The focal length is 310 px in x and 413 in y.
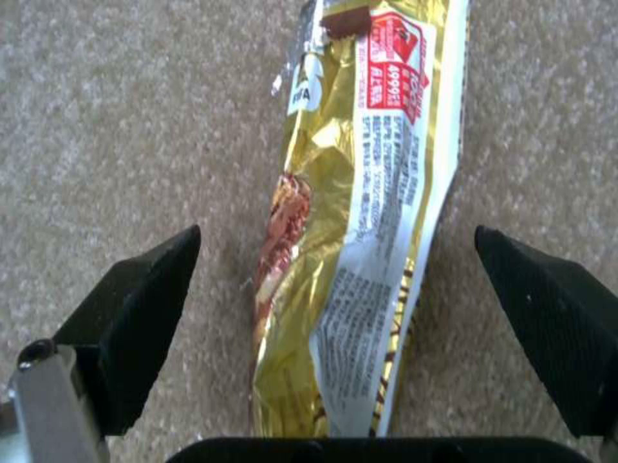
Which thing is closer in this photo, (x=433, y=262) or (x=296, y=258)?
(x=296, y=258)

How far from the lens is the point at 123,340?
0.242 ft

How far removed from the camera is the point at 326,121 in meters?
0.12

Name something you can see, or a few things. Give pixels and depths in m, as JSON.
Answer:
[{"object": "wrapper", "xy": [360, 211], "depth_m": 0.107}]

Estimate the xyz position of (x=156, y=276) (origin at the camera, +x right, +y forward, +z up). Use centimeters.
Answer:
(-4.3, 8.8, -1.0)

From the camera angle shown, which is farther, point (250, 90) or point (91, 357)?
point (250, 90)

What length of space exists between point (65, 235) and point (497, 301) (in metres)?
0.19

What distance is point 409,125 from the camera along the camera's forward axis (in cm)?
11.6

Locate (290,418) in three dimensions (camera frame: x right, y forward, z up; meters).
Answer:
(-0.006, 0.093, -0.042)

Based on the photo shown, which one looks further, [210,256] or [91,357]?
[210,256]

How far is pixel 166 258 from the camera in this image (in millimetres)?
95

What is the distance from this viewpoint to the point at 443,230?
134 millimetres

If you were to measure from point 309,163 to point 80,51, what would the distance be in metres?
0.14

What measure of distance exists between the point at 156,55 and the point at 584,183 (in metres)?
0.21

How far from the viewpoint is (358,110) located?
0.374 feet

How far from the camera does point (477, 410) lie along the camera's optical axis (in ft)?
0.39

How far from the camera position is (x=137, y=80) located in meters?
0.15

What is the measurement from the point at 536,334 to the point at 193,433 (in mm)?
119
